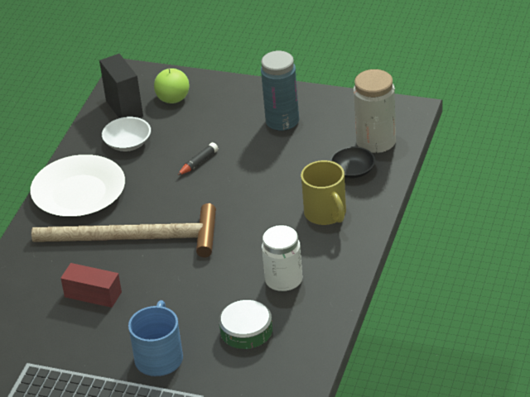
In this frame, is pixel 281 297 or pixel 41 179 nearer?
pixel 281 297

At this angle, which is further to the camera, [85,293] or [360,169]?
[360,169]

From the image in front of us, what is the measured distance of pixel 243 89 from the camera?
10.905 ft

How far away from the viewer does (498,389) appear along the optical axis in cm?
360.5

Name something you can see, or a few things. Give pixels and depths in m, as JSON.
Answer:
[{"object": "box", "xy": [121, 87], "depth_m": 3.217}, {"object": "block", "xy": [91, 284], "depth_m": 2.876}]

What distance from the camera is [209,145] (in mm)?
3177

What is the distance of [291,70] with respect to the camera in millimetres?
3144

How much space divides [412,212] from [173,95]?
3.135 feet

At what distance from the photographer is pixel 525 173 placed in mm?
4121

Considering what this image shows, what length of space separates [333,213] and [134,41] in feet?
5.812

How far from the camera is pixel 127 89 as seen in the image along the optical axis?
10.590 ft

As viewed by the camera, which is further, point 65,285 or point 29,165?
point 29,165

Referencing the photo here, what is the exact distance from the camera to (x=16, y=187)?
4220mm

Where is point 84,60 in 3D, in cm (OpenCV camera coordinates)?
(-47.4, -36.3, 459.7)

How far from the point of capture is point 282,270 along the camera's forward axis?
2.857 m

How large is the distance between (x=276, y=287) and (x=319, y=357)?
16.9cm

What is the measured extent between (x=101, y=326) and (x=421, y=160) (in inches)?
26.59

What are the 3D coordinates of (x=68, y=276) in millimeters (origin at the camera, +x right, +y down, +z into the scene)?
(-326, 130, 2896)
